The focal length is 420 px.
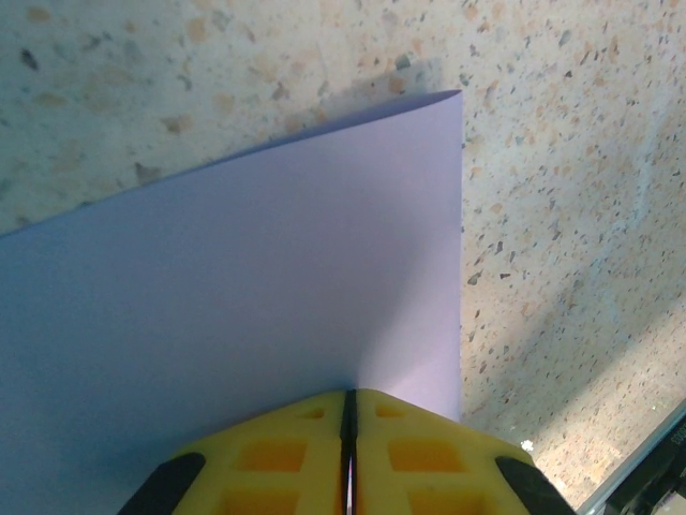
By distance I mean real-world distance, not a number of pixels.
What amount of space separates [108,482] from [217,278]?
39mm

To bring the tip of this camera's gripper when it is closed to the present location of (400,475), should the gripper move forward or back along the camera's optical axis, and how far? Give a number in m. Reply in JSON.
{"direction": "back", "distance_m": 0.035}

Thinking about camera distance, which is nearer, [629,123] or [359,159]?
[359,159]

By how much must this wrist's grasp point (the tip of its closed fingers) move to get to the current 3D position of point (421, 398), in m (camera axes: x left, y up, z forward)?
(-0.019, -0.002, 0.013)

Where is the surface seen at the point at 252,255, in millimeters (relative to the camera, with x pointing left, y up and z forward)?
(14, 0, 65)

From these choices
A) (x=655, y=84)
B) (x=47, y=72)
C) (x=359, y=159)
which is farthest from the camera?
(x=655, y=84)

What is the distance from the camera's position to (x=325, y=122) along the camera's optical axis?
0.209ft

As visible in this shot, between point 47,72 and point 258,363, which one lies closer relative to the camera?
point 47,72

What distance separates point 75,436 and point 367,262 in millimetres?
53

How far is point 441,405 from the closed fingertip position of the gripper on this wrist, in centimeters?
3.2

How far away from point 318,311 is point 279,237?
0.02m

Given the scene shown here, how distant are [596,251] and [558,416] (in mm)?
82

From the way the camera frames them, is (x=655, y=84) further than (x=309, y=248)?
Yes

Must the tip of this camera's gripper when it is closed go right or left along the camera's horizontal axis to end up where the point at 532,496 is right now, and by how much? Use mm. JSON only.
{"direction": "right", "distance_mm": 23}

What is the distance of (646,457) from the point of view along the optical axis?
314 millimetres

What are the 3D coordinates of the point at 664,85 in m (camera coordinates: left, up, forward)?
(-0.088, 0.047, 0.114)

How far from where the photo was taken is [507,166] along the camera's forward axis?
0.09m

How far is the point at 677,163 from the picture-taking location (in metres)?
0.14

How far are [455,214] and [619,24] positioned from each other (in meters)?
0.06

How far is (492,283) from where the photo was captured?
0.11 metres

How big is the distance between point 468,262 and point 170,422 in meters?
0.07

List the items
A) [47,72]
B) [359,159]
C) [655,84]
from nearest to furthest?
[47,72] < [359,159] < [655,84]

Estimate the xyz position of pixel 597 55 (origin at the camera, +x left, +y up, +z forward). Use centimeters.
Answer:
(-5.7, 4.5, 9.3)

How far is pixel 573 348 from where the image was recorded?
153 millimetres

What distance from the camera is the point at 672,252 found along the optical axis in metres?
0.17

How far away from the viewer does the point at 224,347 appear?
6.8 centimetres

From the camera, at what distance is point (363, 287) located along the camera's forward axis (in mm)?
79
